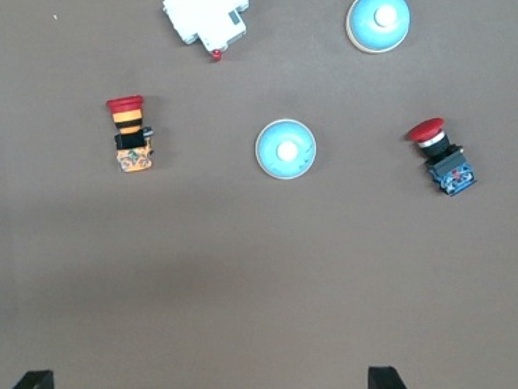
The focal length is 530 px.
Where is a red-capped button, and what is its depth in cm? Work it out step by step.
Location: (425, 131)
Edge pixels: (411, 138), (442, 122)
Span in pixels = √((442 - 411)² + (138 - 122)²) = 35 px
Actual span ≈ 3.4 cm
Distance = focal length · actual span / span in pixels = 530 · 3.4 / 35 = 51.5 cm
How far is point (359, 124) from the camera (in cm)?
57.1
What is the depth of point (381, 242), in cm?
58.7
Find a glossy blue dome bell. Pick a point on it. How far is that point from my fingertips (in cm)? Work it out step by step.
Where the fingertips would meet: pixel (211, 378), depth ≈ 16.4 cm
Glossy blue dome bell: pixel (378, 17), depth ≈ 52.2 cm
Ahead = object depth - fingertip depth = 52.2 - 16.4 = 35.8 cm
Right of the fingertips ≈ 14.1 cm
Down from the fingertips ≈ -22.5 cm
Straight-line distance = √(ahead² + right² + down²) = √(35.8² + 14.1² + (-22.5)²) = 44.6 cm
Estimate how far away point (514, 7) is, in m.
0.550
